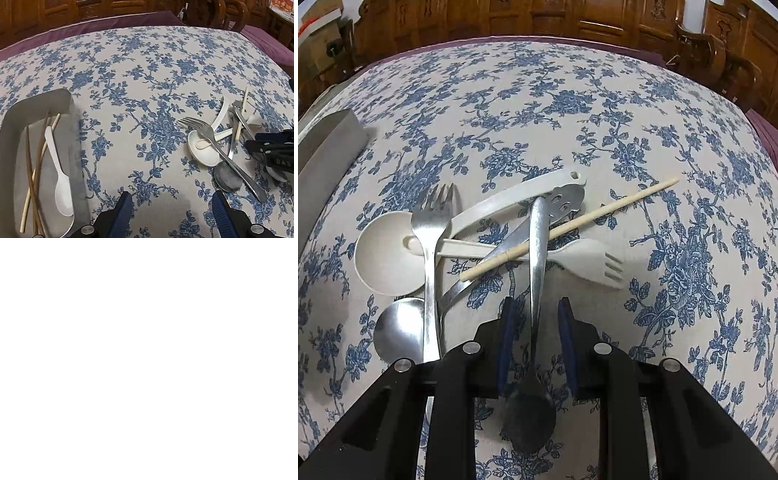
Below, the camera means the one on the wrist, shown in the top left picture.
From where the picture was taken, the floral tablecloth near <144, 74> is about 37 centimeters away.
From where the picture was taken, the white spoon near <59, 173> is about 21 centimeters away.
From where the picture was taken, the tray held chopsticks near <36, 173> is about 21 centimeters away.
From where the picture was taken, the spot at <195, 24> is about 86 centimeters away.
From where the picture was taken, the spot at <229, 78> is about 38 centimeters away.
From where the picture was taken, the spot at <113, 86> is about 34 centimeters away.
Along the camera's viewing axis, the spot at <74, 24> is 95 centimeters out.
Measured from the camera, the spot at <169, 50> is 44 centimeters away.
